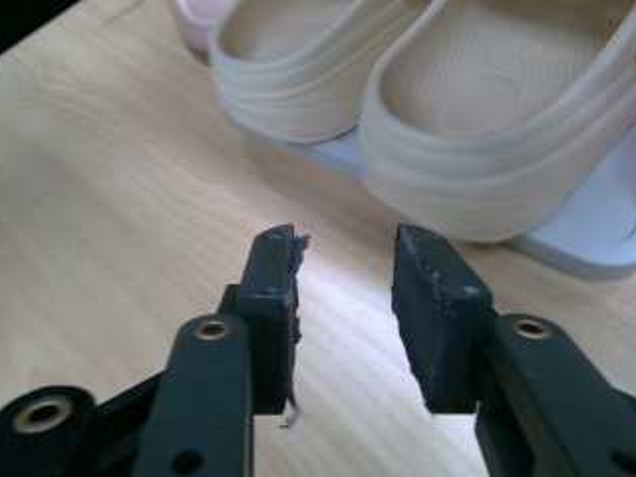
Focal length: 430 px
Which is the more distant of the spot at (432, 305) and the spot at (609, 50)?
the spot at (609, 50)
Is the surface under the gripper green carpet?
No, it's light wood-look.
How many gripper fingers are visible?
Two fingers.
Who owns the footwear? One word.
Unknown
Relative to the camera, is the spot at (527, 150) farther off than the clogs at (446, 110)?
no
How far is the spot at (80, 217) from me, looking through this camera? In centimetres, please.
about 25.5 cm
